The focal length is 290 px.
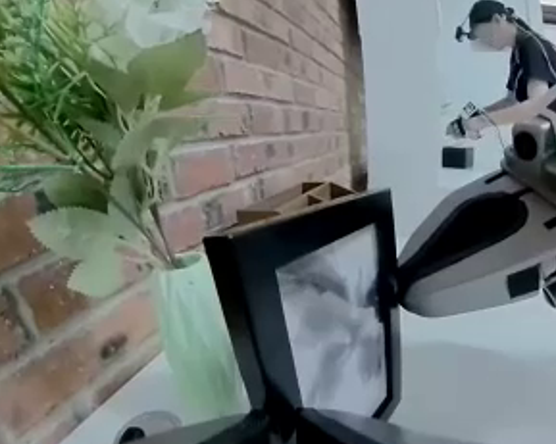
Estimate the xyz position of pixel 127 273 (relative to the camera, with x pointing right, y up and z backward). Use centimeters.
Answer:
(-14.0, -4.6, -25.0)

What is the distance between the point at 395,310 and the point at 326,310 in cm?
6.5

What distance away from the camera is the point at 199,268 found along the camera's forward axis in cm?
17.1

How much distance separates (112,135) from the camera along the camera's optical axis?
0.120m

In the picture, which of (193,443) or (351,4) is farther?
(351,4)

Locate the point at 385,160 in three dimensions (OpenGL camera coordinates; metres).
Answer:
(0.358, 0.211, -0.943)

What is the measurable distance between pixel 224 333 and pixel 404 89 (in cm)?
94.4

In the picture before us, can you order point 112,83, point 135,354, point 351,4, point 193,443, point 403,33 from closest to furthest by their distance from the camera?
point 193,443
point 112,83
point 135,354
point 403,33
point 351,4

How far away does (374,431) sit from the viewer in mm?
76

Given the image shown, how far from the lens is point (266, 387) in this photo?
9.6cm

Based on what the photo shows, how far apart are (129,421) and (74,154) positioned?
21.1cm

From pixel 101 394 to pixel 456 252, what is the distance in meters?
0.305

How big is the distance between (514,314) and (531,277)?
0.712 feet

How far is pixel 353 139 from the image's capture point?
3.460 ft

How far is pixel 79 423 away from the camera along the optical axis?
0.183m

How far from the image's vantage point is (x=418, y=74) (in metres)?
0.822

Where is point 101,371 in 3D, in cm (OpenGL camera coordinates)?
(-15.8, -12.9, -21.2)

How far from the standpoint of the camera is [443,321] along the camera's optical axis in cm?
27.4

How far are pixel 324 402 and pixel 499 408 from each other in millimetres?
168

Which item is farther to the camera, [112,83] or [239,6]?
[239,6]

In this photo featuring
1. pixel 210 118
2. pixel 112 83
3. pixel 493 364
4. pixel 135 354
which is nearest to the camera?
pixel 112 83

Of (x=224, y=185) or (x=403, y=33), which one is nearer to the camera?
(x=224, y=185)

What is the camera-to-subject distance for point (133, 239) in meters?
0.144
